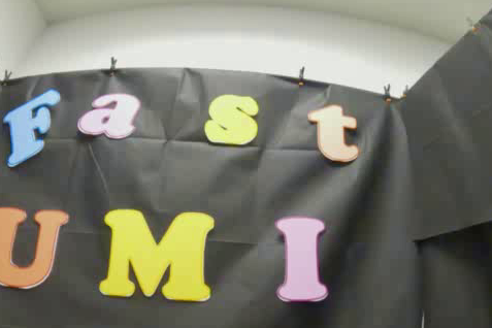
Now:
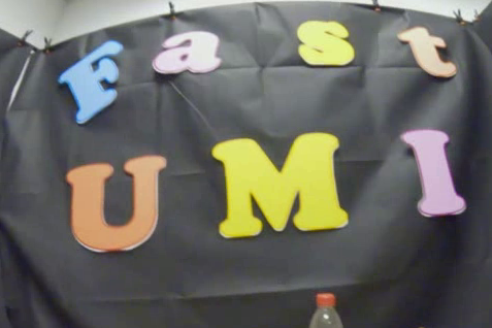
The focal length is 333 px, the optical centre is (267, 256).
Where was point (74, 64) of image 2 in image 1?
[19, 106]
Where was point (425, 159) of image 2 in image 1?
[294, 247]
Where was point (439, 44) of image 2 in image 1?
[349, 125]
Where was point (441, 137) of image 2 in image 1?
[317, 226]
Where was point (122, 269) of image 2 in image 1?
[18, 304]
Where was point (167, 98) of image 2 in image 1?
[82, 158]
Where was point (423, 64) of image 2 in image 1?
[323, 147]
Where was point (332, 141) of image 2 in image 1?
[208, 222]
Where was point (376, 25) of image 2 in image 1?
[292, 101]
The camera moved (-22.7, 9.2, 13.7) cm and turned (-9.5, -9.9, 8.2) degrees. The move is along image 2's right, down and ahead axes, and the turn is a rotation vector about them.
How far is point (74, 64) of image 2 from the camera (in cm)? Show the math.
Same point in image 1: (19, 106)
Lens distortion: too large to triangulate
Depth ≈ 86.6 cm
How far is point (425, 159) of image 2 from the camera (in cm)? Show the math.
Same point in image 1: (294, 247)
Lens distortion: too large to triangulate
Depth ≈ 89.2 cm
